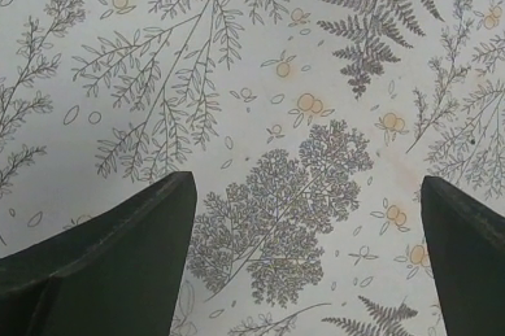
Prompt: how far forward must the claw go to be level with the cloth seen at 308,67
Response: That'd be 14.2 cm.

